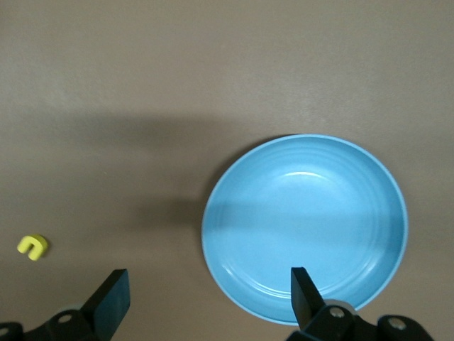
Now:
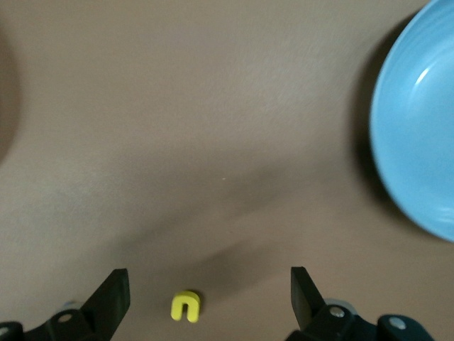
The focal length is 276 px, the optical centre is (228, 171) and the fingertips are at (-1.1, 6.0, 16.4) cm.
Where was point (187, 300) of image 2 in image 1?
[35, 243]
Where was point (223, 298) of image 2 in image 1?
[64, 255]
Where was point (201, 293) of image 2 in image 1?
[50, 244]
